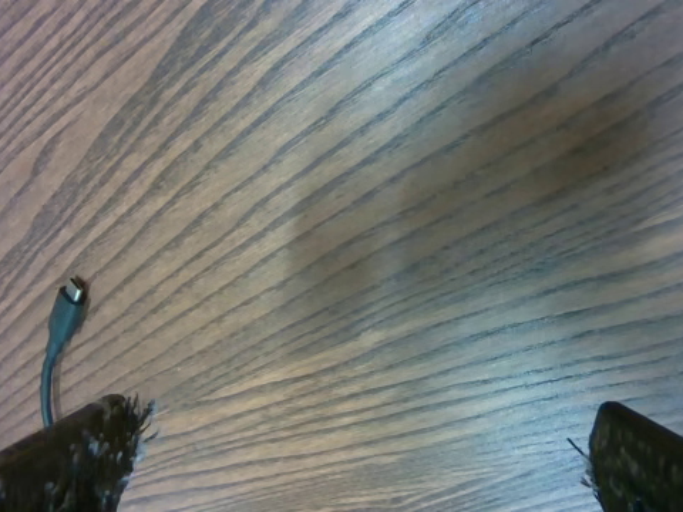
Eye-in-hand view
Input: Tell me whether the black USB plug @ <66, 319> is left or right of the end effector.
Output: left
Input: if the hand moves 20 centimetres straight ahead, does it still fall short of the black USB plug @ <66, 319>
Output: no
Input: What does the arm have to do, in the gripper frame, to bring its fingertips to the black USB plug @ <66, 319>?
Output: left by 13.5 centimetres; down by 3.9 centimetres; forward by 9.9 centimetres
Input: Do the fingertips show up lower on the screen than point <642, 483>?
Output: no
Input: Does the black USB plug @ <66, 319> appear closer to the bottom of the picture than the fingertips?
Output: no
